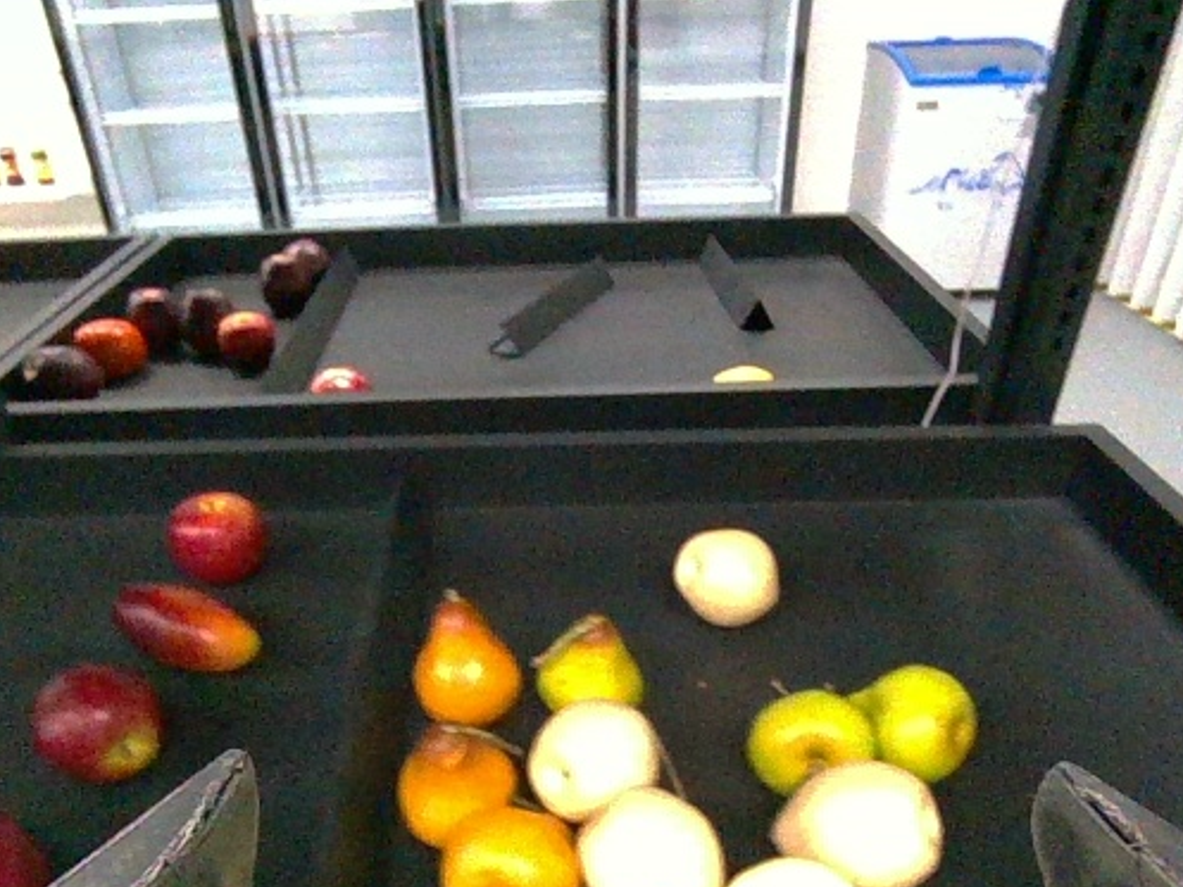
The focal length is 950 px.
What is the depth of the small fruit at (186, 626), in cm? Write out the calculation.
Actual size: about 6.2 cm
Edge pixels: (168, 663), (204, 593)
Apparent size = sqrt((204 - 168)^2 + (663 - 593)^2) = 79 px
Depth = focal length * actual size / apparent size = 950 * 6.2 / 79 = 74.6 cm
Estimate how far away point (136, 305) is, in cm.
134.4
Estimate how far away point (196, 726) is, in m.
0.697
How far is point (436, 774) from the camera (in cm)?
60.0
